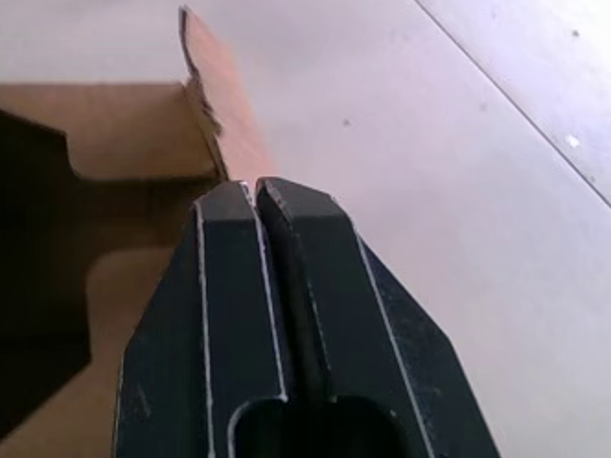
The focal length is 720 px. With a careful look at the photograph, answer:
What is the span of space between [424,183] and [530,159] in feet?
0.149

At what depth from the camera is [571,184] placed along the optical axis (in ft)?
0.917

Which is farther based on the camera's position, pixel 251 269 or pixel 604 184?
pixel 604 184

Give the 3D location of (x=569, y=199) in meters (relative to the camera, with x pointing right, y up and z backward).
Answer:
(0.093, 0.011, -0.275)

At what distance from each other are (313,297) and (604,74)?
285mm

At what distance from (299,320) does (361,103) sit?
0.748 ft

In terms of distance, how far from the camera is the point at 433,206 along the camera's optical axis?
264 millimetres

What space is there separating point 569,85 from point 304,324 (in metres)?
0.273

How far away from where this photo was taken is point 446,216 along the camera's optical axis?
26.2 cm

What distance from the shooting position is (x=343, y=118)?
0.282 meters

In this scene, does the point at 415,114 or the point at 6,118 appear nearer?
the point at 6,118

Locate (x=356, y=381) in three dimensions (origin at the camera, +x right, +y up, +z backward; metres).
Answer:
(0.004, -0.013, -0.064)

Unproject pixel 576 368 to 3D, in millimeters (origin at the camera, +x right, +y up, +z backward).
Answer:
(79, -41, -233)

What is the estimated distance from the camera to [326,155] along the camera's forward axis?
270 millimetres

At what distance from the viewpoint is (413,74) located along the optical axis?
303mm

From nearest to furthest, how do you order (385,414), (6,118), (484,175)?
1. (385,414)
2. (6,118)
3. (484,175)

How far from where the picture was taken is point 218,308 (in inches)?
2.67

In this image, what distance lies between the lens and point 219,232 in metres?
0.078

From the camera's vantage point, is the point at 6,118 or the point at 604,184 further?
the point at 604,184

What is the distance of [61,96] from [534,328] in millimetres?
160

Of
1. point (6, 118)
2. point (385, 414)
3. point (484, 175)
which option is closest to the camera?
point (385, 414)

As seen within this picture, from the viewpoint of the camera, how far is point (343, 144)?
275 millimetres

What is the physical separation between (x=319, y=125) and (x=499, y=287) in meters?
0.087
